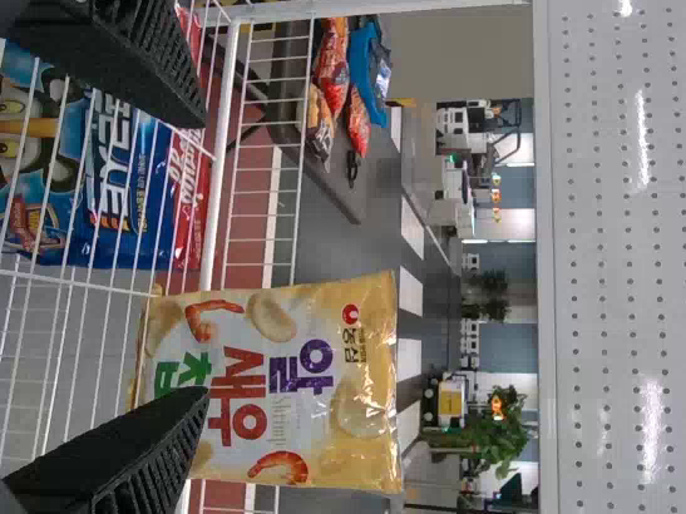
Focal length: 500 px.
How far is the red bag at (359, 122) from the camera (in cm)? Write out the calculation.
Real span ≈ 19.7 cm
Edges: (359, 93), (359, 153)
Apparent span = 153 - 93 = 60 px
Distance from the camera = focal length × real span / apparent span = 500 × 19.7 / 60 = 164.2 cm
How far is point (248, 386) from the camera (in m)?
0.401
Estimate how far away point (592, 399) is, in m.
0.430
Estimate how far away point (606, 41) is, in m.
0.492
